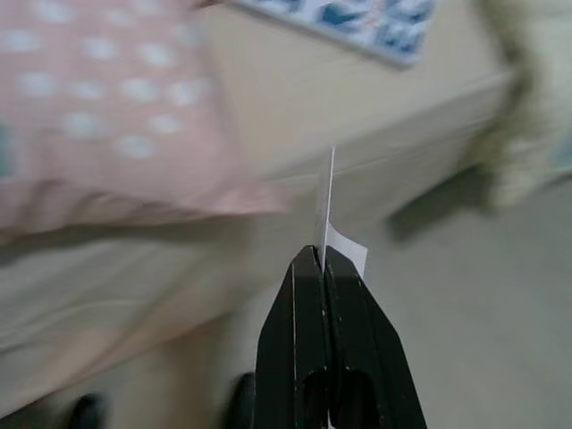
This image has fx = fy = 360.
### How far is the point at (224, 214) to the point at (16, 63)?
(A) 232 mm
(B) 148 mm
B

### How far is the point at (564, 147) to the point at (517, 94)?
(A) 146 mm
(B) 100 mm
B

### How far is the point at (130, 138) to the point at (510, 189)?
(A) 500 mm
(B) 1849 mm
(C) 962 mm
A

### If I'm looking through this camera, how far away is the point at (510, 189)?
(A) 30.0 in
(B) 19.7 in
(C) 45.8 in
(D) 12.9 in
B

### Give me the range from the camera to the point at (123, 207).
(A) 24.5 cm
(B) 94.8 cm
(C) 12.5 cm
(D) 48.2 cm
A

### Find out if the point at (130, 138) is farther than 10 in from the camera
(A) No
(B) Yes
A

